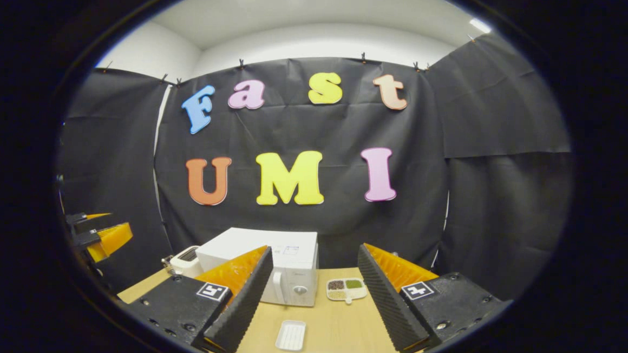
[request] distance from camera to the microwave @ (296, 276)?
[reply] 42.1 cm.
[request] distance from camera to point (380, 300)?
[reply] 7.2 cm.
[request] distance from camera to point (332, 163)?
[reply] 89.2 cm.
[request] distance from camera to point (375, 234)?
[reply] 85.6 cm.
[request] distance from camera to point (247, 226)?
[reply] 87.6 cm.
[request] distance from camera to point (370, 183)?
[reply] 86.2 cm.
